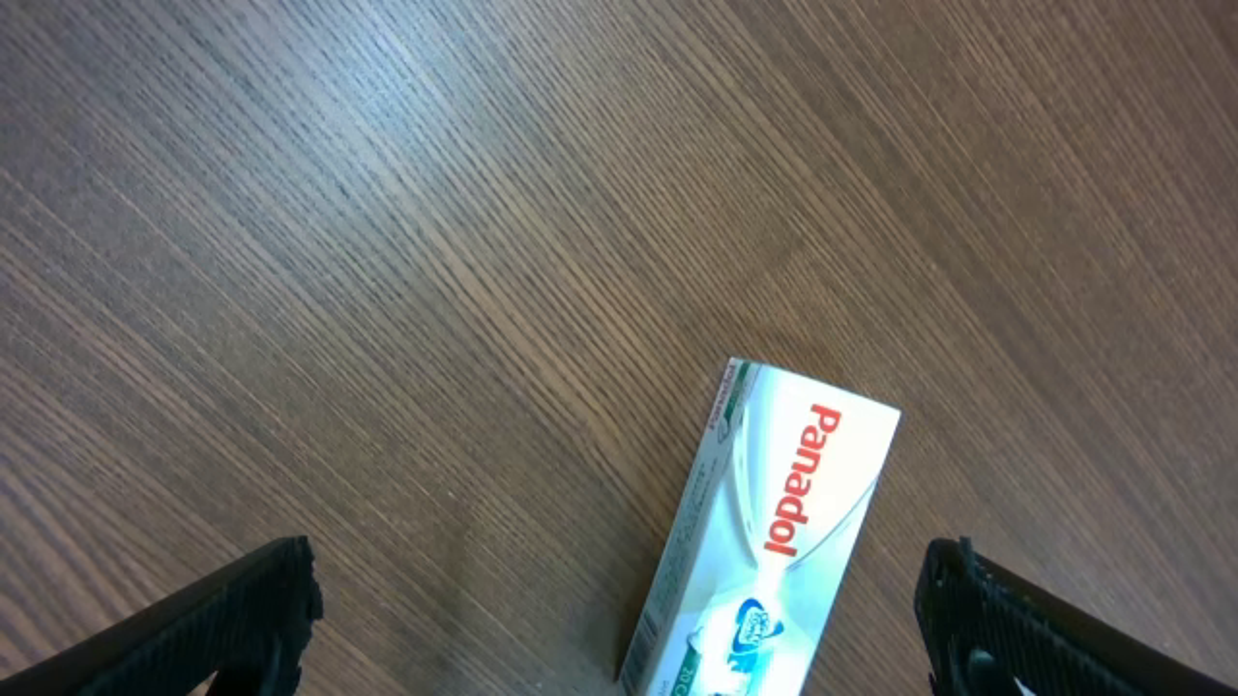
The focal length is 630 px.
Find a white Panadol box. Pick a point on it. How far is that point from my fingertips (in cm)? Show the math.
Where the fingertips would meet: pixel (614, 571), depth ≈ 9.5 cm
White Panadol box: pixel (797, 434), depth ≈ 19.0 cm
Forward = object depth - fingertip depth = 19.0 - 9.5 = 9.5 cm
Right of the fingertips ≈ 5.4 cm
Down from the fingertips ≈ -0.8 cm
Total distance = √(forward² + right² + down²) = √(9.5² + 5.4² + (-0.8)²) = 11.0 cm
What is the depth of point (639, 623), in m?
0.208
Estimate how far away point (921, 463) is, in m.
0.226
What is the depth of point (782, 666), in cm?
19.5
